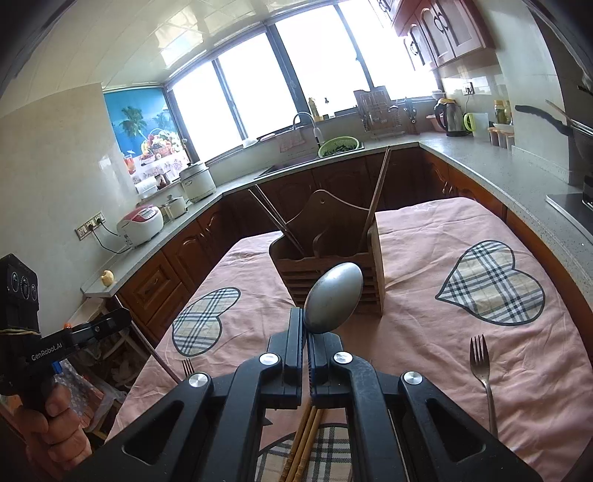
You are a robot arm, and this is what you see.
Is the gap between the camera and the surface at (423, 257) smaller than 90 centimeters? Yes
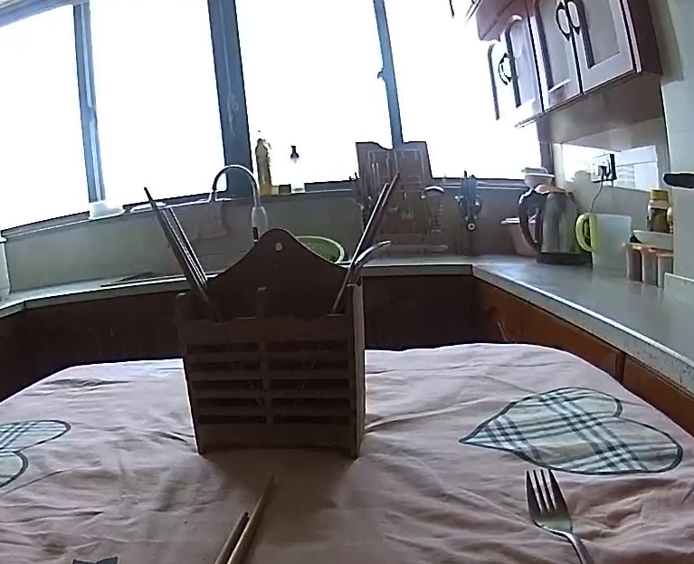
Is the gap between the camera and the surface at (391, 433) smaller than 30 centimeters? No
